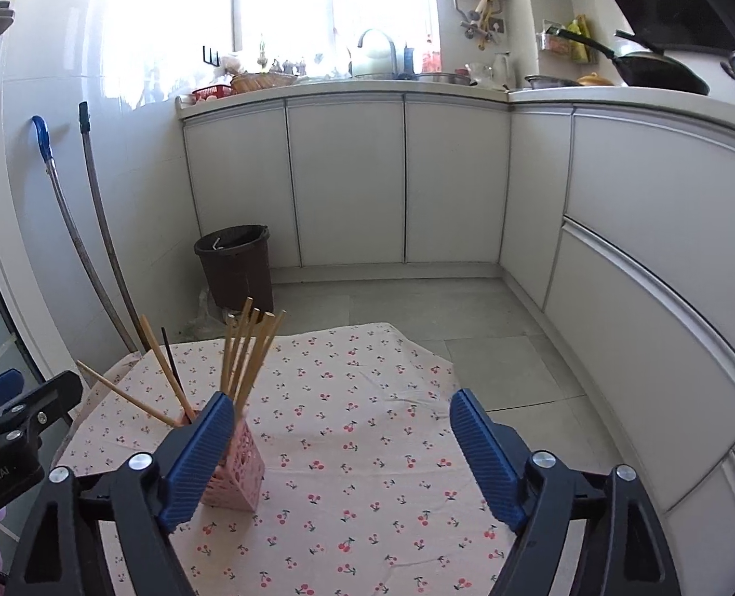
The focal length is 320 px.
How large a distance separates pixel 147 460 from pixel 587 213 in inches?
35.66

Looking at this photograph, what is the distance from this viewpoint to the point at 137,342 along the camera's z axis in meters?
0.69

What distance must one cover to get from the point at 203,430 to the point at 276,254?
1183 millimetres

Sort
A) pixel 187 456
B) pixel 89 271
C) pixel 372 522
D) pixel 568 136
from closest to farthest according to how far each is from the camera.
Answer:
pixel 187 456
pixel 372 522
pixel 89 271
pixel 568 136

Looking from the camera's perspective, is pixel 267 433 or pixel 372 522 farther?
pixel 267 433

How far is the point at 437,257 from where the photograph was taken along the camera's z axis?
1.25 meters

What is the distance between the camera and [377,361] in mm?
492

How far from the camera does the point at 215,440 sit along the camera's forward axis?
90 mm

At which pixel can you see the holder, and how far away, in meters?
[240,483], 0.252 meters

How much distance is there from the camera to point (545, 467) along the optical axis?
68 millimetres

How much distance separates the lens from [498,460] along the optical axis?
3.06 inches

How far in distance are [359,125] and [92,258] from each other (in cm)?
90.2

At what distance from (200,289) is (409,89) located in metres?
1.06

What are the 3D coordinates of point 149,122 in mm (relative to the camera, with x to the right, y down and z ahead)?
(-665, -566, 718)

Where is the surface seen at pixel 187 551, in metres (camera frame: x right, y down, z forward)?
(-0.185, 0.270, 0.218)

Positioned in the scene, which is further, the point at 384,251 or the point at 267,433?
the point at 384,251

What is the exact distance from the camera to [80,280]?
50.1 centimetres

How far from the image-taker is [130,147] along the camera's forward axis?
2.129 ft
